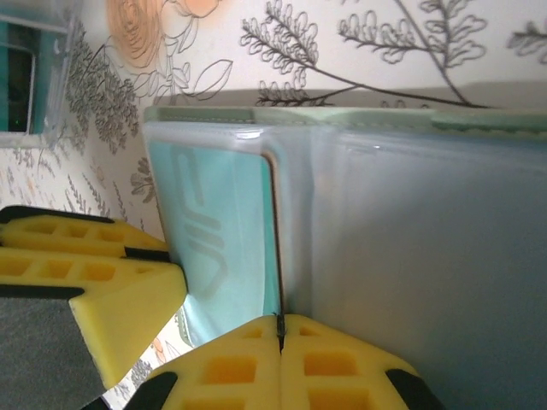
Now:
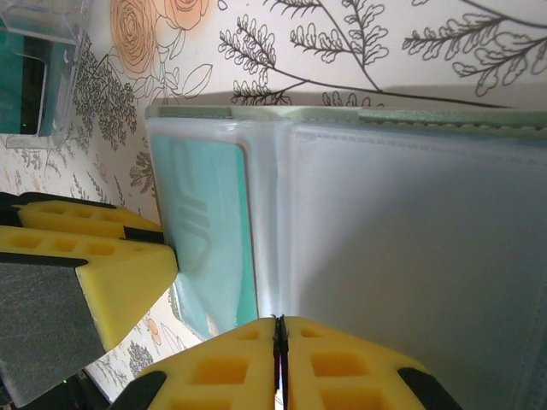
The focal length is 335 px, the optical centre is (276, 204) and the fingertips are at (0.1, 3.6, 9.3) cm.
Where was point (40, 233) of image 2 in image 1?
[28, 254]
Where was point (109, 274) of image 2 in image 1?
[109, 304]
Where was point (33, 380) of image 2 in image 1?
out of view
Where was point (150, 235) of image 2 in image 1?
[154, 254]
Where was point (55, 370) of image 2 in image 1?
out of view
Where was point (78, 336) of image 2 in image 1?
[74, 374]
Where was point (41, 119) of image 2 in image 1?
[31, 115]
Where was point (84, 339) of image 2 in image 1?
[81, 377]
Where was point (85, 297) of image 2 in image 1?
[81, 332]
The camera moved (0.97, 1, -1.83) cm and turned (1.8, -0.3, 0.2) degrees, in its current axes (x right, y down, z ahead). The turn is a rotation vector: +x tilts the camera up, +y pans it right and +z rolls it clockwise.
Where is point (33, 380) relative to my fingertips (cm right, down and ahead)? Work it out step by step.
Match in image 1: out of view, so can't triangulate
Estimated depth ~ 11.3 cm
Right of the camera = (x - centre x) * depth / focal length = (33 - 276) * 11.3 / 335 = -8.2 cm
Down from the camera = (y - centre y) * depth / focal length = (380 - 204) * 11.3 / 335 = 5.9 cm
From the fingertips = (right, down, depth) - fingertips = (-8.2, 5.9, 11.3) - (0.1, 3.6, 9.3) = (-8.3, 2.3, 2.0) cm
Between the fingers? no
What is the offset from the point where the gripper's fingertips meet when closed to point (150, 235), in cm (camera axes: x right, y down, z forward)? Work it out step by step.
Match in image 1: (154, 254)
Lens distortion: small
Corrected for the turn = (154, 254) rotated by (-1.8, 0.3, -0.2) degrees = (156, 265)
Shift in y = 265 - 235 = 30 px
Pixels from centre = 265 - 204 = 61 px
Depth = (focal length * move down - pixels from centre * move ahead) / shift = (335 * 1 - 61 * (-1.83)) / 30 = (335 - (-111.63)) / 30 = 446.63 / 30 = 14.9 cm
Right of the camera = (x - centre x) * depth / focal length = (150 - 276) * 14.9 / 335 = -5.6 cm
Down from the camera = (y - centre y) * depth / focal length = (235 - 204) * 14.9 / 335 = 1.4 cm
From the fingertips = (right, down, depth) - fingertips = (-5.6, 1.4, 14.9) - (0.1, 3.6, 9.3) = (-5.7, -2.2, 5.6) cm
Between the fingers? no
